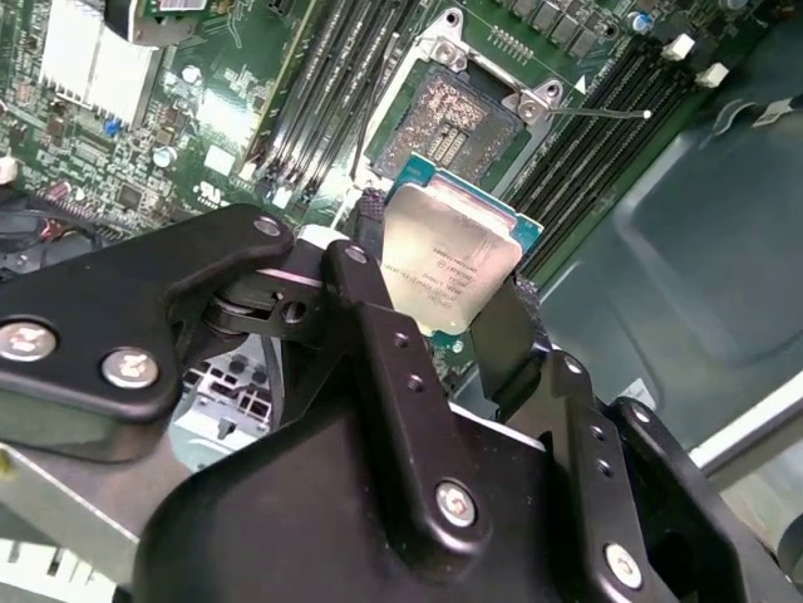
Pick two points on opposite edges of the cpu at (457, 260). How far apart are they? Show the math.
True size ≈ 4.1 cm
Endpoints: (384, 218), (500, 286)
Size in pixels = √((500 − 384)² + (286 − 218)²) = 134 px
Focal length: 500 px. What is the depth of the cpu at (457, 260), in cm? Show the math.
Distance from the camera = focal length × true size / size in pixels = 500 × 4.1 / 134 = 15.3 cm
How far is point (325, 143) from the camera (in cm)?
24.5
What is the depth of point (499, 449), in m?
0.09
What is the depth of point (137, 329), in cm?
6.7
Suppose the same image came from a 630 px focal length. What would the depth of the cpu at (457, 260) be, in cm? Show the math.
Distance from the camera = focal length × true size / size in pixels = 630 × 4.1 / 134 = 19.3 cm
